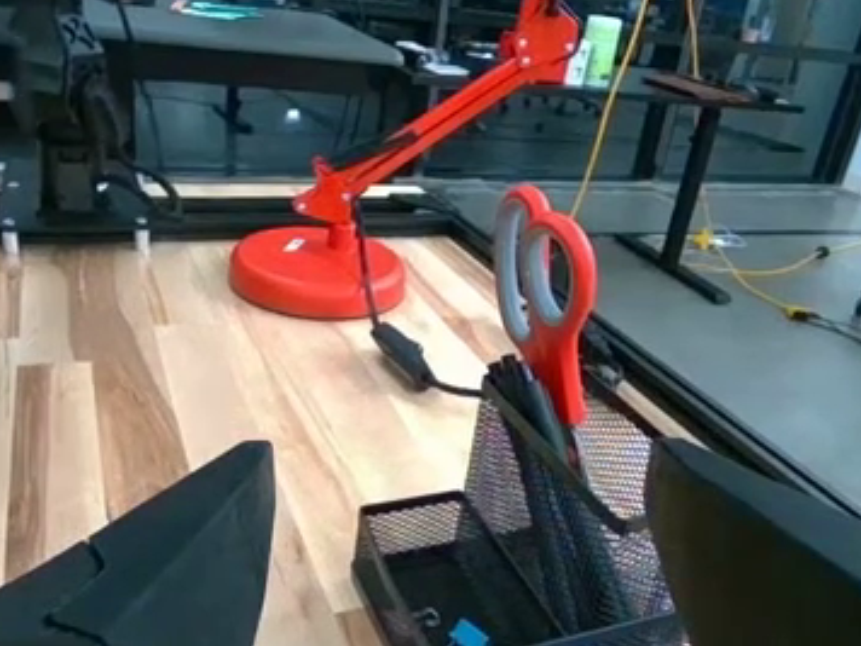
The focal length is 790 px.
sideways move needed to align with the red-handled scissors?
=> Right: 52 millimetres
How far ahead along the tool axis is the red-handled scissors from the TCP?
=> 233 millimetres
